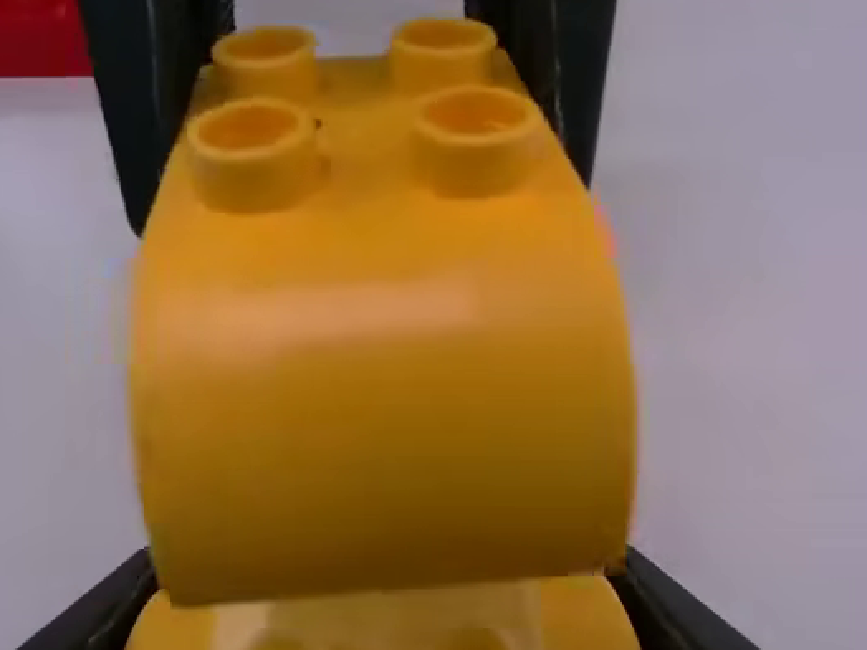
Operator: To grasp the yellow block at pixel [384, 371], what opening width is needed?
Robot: roughly 34 millimetres
